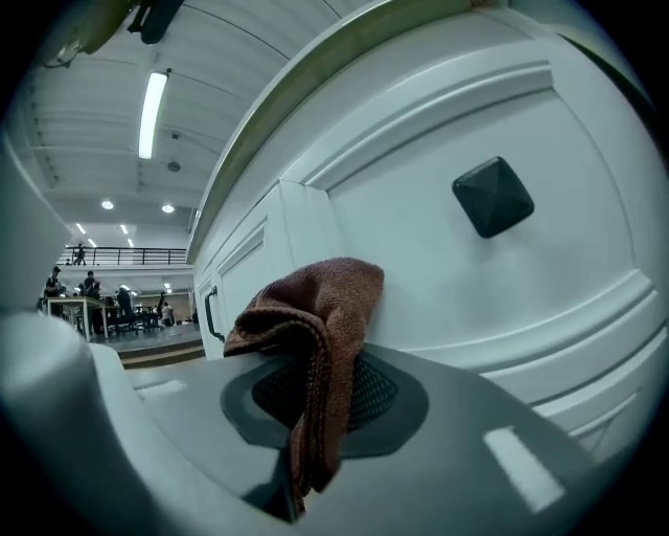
1. How far apart, point to point, are the cloth at [320, 336] and point [364, 321]? (in millimeters)
29
2. Point [308, 386] — depth? (in millimeters)
80
3. Pick the farther one: point [317, 214] or the cloth at [320, 336].
point [317, 214]
4. camera to point [364, 321] distance pls
(in millimeters)
92
5. What's the camera's distance to point [244, 388]? (in millimeters)
46
6. Give me the depth of point [439, 140]. (in millimeters)
72
7. Which is the far one, point [260, 151] or point [474, 282]?
point [260, 151]
8. How long would a straight line from point [244, 388] to point [439, 140] be? (in millimeters)
160
